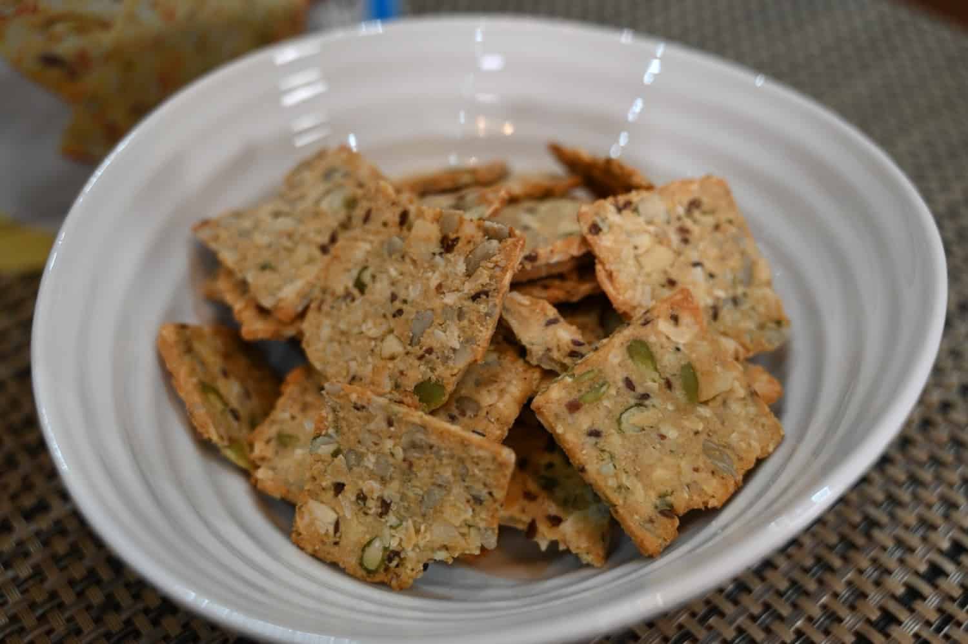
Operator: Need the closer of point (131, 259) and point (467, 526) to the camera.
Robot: Point (467, 526).
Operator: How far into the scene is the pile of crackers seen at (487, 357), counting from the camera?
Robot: 252 millimetres.
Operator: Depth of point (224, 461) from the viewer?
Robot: 256 millimetres.
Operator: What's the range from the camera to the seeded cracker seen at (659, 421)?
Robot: 238 millimetres.
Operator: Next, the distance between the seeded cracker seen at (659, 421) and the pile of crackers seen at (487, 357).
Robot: 41 millimetres.
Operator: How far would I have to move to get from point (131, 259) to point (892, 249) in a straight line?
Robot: 177 millimetres.
